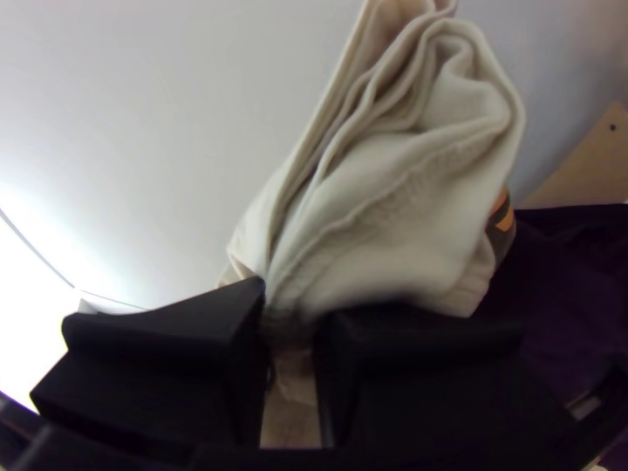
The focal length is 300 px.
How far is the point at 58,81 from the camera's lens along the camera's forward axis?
0.879 feet

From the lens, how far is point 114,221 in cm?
59.1

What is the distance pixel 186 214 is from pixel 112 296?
1.006 m

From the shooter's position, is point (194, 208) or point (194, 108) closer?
point (194, 108)

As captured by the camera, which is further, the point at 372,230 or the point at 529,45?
the point at 529,45

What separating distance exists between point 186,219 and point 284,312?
1.798 feet

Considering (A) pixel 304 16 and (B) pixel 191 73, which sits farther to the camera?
(B) pixel 191 73

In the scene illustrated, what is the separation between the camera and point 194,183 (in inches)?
18.67

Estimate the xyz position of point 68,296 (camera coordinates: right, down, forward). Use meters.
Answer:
(-1.380, 0.401, 1.263)

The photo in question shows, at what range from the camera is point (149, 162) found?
0.427m

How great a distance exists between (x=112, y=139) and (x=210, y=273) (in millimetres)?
484

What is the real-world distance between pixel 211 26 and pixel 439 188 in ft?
0.991

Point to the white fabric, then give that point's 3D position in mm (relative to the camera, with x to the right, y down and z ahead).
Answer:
(407, 209), at (25, -6, 78)

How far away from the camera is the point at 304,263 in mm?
79

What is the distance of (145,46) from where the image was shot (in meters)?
0.255

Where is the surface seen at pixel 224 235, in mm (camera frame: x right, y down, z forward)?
(-187, 1, 613)

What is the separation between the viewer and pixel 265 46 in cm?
27.4

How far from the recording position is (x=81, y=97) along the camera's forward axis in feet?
0.984
